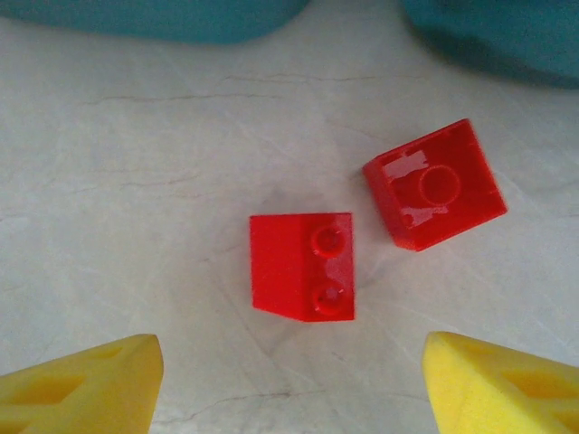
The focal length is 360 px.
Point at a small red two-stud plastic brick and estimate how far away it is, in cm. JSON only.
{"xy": [303, 267], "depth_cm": 10.1}
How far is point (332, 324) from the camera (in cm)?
13.1
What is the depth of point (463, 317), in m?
0.131
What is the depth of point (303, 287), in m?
0.101
